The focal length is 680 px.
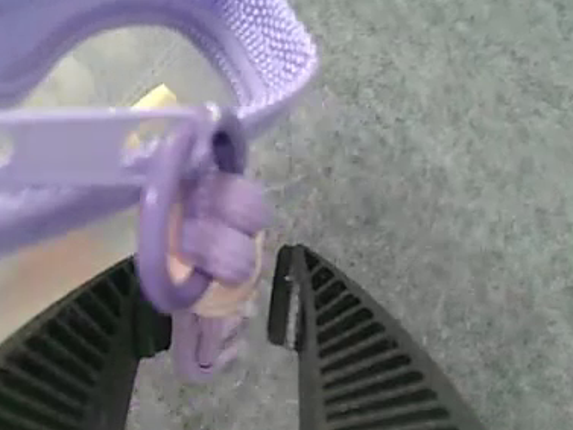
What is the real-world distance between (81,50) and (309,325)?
22.4 centimetres

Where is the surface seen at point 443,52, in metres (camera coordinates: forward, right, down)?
(0.336, 0.076, -0.079)

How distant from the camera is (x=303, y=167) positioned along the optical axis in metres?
0.310

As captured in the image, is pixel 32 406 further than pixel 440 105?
No

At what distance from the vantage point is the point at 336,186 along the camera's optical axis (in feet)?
1.024

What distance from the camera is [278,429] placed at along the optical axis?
0.950 ft

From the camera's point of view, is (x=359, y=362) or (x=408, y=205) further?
(x=408, y=205)

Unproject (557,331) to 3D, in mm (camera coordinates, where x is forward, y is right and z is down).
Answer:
(327, 121, 52)

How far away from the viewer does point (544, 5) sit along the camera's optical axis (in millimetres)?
355

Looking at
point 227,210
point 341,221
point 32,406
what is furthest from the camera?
point 341,221

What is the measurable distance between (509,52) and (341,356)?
28.2 cm

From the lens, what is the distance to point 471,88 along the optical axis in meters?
0.337

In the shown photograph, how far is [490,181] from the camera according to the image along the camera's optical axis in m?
0.331

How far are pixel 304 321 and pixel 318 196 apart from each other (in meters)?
0.196

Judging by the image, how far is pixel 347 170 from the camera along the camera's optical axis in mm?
315

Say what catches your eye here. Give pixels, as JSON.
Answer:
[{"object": "small knotted cord tag", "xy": [205, 248]}]

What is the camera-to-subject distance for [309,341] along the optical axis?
4.24 inches
